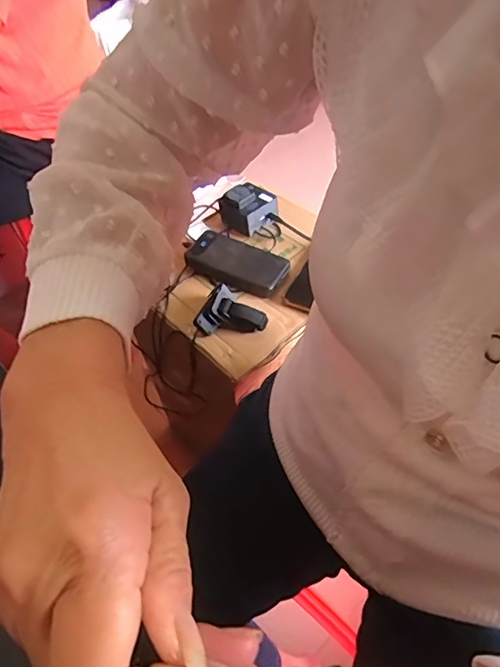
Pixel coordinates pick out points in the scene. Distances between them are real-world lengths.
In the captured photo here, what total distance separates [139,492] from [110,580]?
3.1 cm

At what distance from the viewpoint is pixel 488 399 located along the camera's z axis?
0.652 feet

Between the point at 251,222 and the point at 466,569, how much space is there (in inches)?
23.53

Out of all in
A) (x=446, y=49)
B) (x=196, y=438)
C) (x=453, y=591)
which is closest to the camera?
(x=446, y=49)

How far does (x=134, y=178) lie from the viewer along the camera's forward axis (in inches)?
11.08

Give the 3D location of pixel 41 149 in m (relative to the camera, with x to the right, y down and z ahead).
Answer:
(-0.370, -0.326, 0.825)

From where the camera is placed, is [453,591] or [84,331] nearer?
[84,331]

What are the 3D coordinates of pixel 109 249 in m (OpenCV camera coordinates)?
(-0.076, -0.045, 0.252)

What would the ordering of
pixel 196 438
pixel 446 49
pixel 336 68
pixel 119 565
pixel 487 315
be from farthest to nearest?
pixel 196 438 → pixel 336 68 → pixel 487 315 → pixel 446 49 → pixel 119 565

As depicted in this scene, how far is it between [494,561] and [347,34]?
30.0cm

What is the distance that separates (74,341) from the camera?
8.50 inches

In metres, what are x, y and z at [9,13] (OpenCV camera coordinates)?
(-0.344, -0.457, 0.665)

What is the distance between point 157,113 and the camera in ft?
0.930

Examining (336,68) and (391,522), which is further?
(391,522)

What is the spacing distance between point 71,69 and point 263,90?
0.697m

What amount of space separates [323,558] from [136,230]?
371 mm

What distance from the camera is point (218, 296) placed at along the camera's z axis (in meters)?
0.649

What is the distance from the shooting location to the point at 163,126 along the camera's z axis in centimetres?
28.6

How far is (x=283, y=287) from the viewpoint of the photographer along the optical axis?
2.296 feet

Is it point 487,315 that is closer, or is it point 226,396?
point 487,315

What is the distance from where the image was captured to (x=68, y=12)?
75.6 centimetres

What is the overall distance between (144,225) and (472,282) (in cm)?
17.6

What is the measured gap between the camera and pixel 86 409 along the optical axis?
7.60 inches
